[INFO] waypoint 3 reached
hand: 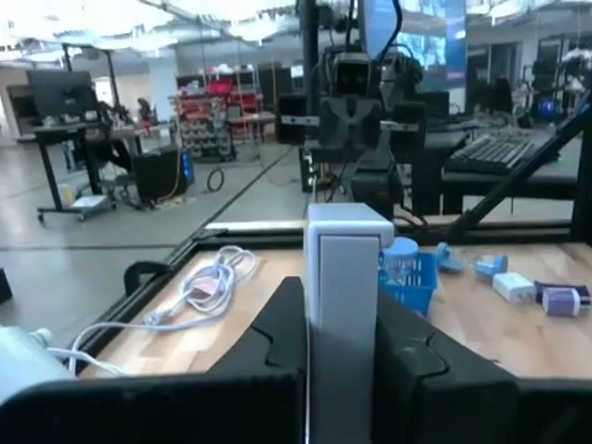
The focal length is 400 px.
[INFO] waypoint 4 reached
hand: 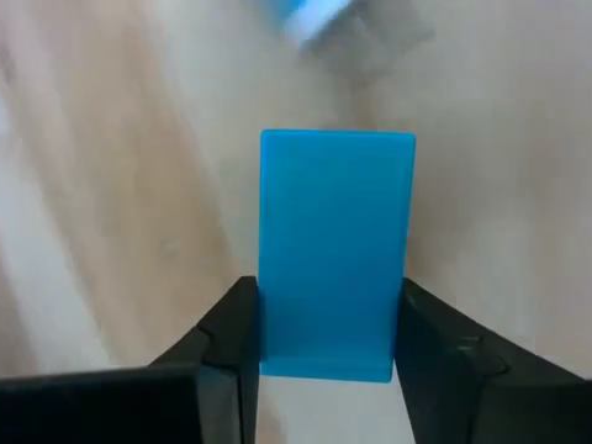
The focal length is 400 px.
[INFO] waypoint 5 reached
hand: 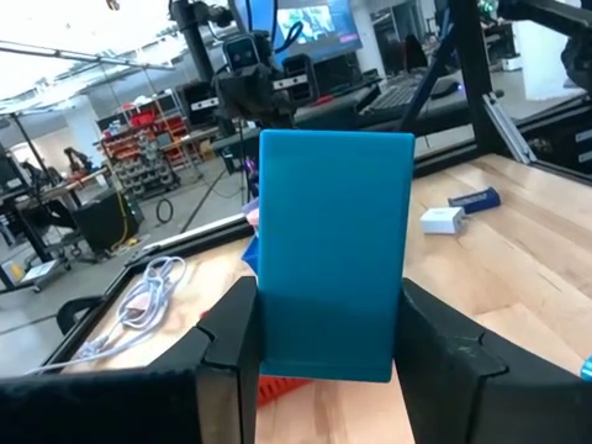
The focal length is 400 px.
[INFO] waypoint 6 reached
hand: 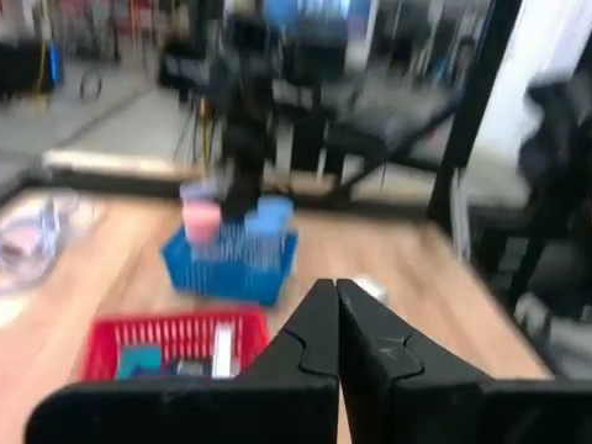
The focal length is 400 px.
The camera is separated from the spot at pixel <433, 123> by 0.67 m.
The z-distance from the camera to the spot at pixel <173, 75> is 0.45 m.
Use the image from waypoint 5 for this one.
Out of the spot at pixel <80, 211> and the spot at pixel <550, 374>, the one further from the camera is the spot at pixel <80, 211>.
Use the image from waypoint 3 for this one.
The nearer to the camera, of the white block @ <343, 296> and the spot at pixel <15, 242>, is the white block @ <343, 296>.
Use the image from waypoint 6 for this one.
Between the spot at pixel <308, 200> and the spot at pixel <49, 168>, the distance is 0.45 m.
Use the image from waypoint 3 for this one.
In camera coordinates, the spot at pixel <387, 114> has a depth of 0.50 m.
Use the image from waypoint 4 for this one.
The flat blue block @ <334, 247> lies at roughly 0.09 m from the camera.
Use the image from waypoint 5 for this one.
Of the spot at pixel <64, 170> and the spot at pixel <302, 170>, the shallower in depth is the spot at pixel <302, 170>.
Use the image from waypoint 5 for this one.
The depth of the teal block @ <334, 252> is 0.09 m.
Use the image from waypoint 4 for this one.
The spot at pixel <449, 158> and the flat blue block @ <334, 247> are 0.05 m apart.
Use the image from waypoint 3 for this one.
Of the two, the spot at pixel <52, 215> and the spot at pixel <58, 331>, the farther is the spot at pixel <52, 215>.
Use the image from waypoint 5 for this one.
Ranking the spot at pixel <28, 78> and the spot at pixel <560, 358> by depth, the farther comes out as the spot at pixel <28, 78>.
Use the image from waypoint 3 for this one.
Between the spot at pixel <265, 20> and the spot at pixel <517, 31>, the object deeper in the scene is the spot at pixel <265, 20>.
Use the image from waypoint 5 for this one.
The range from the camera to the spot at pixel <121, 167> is 4.78 m.
